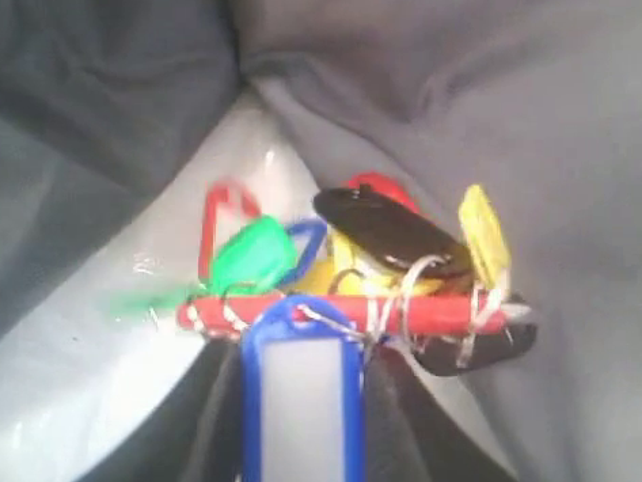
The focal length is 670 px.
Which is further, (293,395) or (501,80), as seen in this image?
(501,80)

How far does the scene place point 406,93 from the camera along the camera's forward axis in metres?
0.24

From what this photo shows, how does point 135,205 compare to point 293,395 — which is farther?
point 135,205

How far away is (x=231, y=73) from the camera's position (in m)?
0.23

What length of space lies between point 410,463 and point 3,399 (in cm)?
20.2

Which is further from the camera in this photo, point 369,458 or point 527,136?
point 527,136

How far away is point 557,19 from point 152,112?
0.489 feet

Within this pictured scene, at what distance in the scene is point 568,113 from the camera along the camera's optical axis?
0.25 m

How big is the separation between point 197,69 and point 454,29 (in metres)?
0.09

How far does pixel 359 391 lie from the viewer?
10.2 cm

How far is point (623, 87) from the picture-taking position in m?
0.25

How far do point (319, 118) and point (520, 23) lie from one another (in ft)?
0.26

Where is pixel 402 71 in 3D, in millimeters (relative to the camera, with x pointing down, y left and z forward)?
(-60, -29, 236)

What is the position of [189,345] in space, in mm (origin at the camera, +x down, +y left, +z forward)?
(38, 48, 246)

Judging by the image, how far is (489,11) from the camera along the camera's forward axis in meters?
0.23

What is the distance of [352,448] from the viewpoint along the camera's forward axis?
84mm

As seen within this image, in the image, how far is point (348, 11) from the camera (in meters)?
0.21

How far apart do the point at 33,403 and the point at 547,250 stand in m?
0.19

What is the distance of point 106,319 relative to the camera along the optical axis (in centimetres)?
24.4

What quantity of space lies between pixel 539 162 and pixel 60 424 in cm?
19.4

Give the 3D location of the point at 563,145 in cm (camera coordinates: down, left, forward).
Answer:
(-3.5, -8.8, 24.6)
